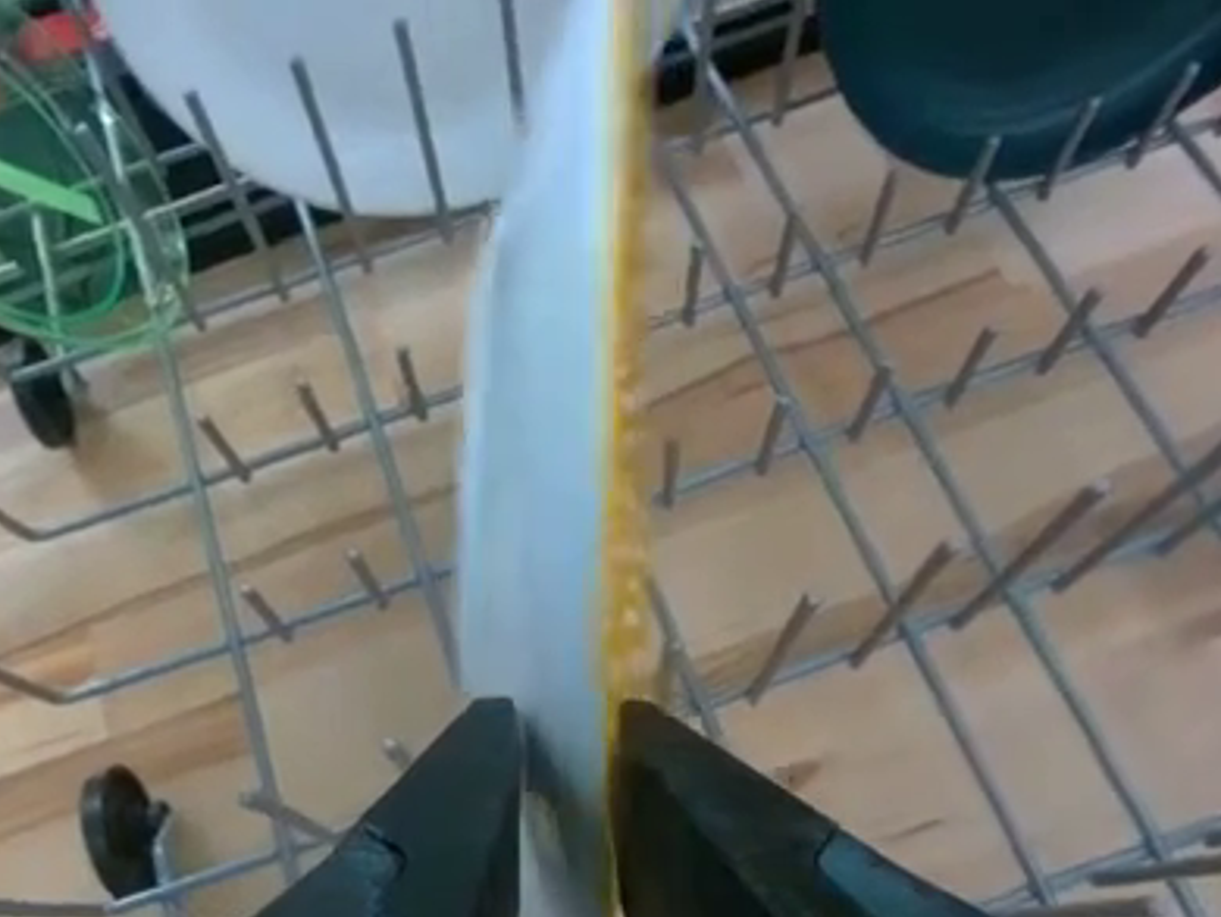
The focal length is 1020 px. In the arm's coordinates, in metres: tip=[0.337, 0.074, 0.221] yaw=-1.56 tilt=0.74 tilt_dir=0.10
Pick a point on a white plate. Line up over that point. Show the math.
White plate: pixel (208, 42)
Going straight down, the gripper lands at: (567, 896)
Error right in the image ≈ -0.103 m
Error up in the image ≈ 0.245 m
Image right, in the arm's axes = (cos(yaw), sin(yaw)) = (cos(-1.56), sin(-1.56)) = (0.011, -1.000)
Image up, in the arm's axes = (-sin(yaw), cos(yaw)) = (1.000, 0.011)
Move = error right · image right + error up · image up = -0.103 · (0.011, -1.000) + 0.245 · (1.000, 0.011) = (0.244, 0.106) m
Goal = tip + move = (0.337, 0.074) + (0.244, 0.106) = (0.581, 0.180) m
Length of the move = √(0.244² + 0.106²) = 0.266 m
Lined up already (within 0.02 m)? 0.266 ≥ 0.02, so no
